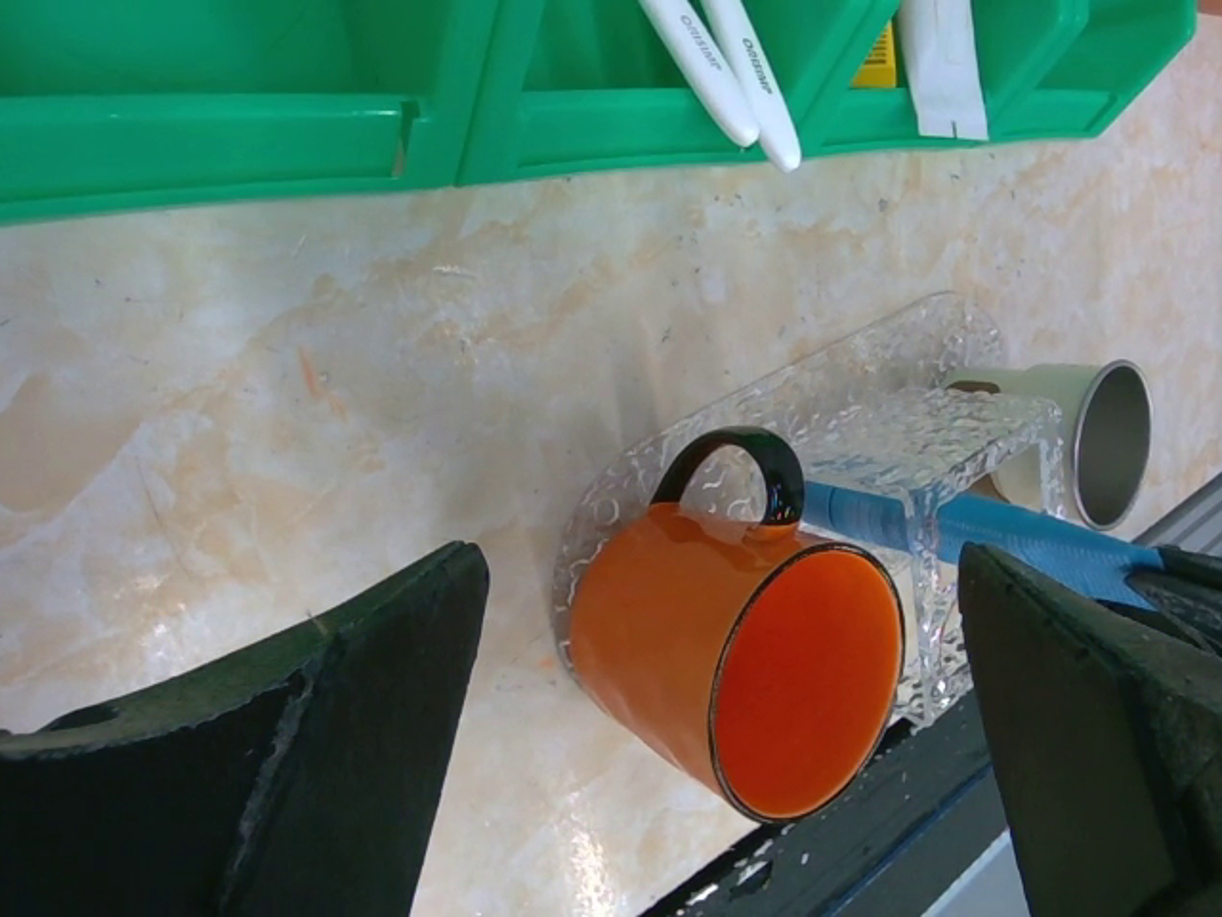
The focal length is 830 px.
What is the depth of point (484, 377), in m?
0.268
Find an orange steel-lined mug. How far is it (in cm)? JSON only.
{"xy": [736, 616], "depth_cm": 23.1}
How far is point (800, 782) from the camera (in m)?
0.269
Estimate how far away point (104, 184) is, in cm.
16.7
